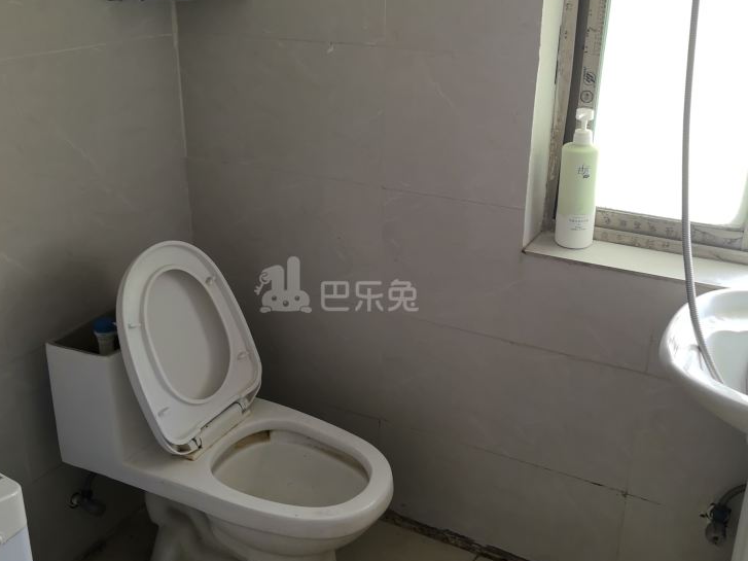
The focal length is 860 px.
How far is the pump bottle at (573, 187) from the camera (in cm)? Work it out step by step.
Edge pixels: (581, 108), (573, 250)
Physical size ≈ 28.5 cm
Size in the image = √((581 - 573)² + (250 - 108)²) = 142 px
Depth = focal length · physical size / size in the image = 860 · 28.5 / 142 = 172.6 cm
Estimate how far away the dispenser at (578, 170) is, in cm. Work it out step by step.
Edge pixels: (581, 108), (573, 250)
Physical size ≈ 28.3 cm
Size in the image = √((581 - 573)² + (250 - 108)²) = 142 px
Depth = focal length · physical size / size in the image = 860 · 28.3 / 142 = 171.4 cm
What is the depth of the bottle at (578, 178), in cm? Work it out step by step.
Edge pixels: (581, 108), (572, 250)
Physical size ≈ 28.3 cm
Size in the image = √((581 - 572)² + (250 - 108)²) = 142 px
Depth = focal length · physical size / size in the image = 860 · 28.3 / 142 = 171.4 cm
